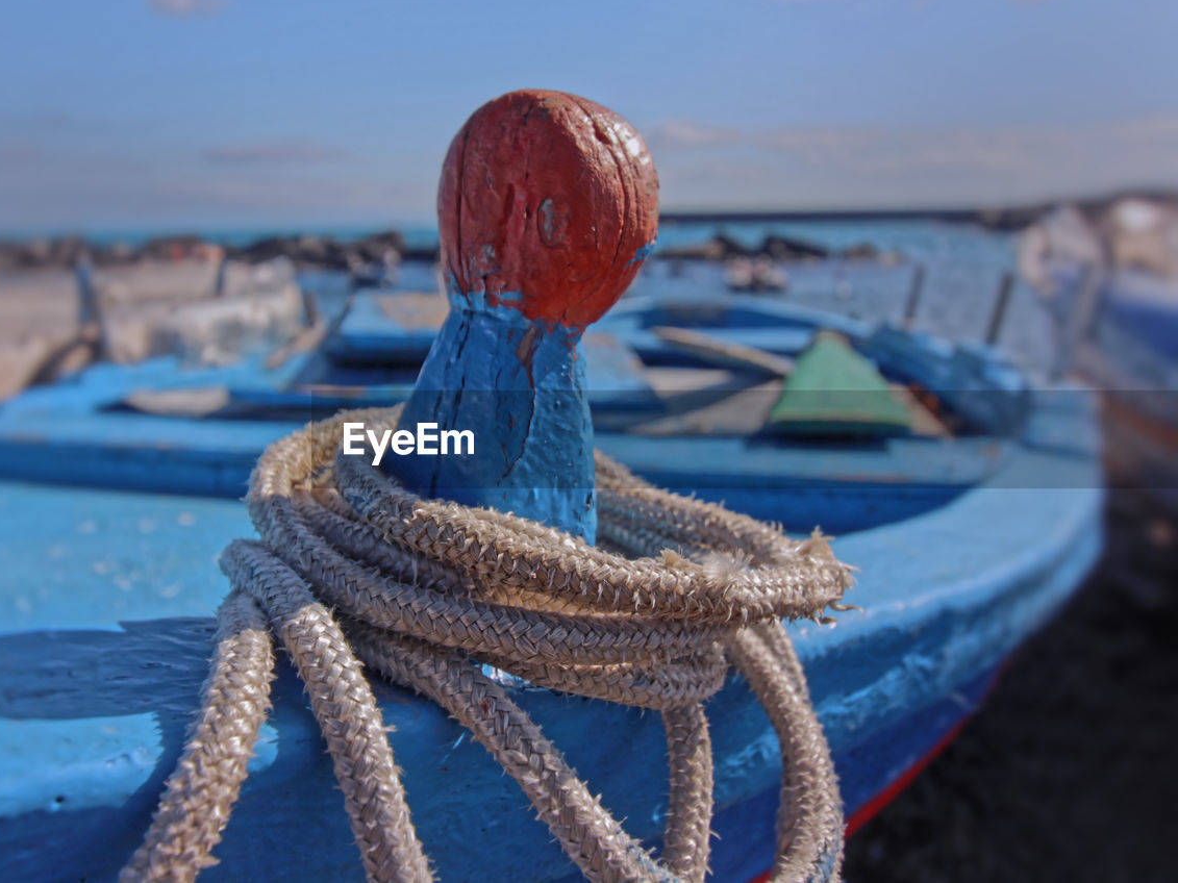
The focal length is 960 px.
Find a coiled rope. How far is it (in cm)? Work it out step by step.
Location: (510, 622)
Edges: (217, 637), (798, 670)
Size in the image = √((798 - 217)² + (670 - 637)²) = 582 px
True size ≈ 24.0 cm
Depth = focal length · true size / size in the image = 960 · 24.0 / 582 = 39.6 cm
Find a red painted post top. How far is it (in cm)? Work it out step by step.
Location: (546, 206)
Edges: (535, 91), (559, 323)
Size in the image = √((559 - 535)² + (323 - 91)²) = 233 px
True size ≈ 9.6 cm
Depth = focal length · true size / size in the image = 960 · 9.6 / 233 = 39.6 cm
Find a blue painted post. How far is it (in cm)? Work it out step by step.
Location: (528, 299)
Edges: (492, 507), (564, 95)
Size in the image = √((564 - 492)² + (507 - 95)²) = 418 px
True size ≈ 17.8 cm
Depth = focal length · true size / size in the image = 960 · 17.8 / 418 = 40.9 cm
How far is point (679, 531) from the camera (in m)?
0.499
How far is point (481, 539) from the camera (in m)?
0.380
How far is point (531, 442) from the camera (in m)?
0.434
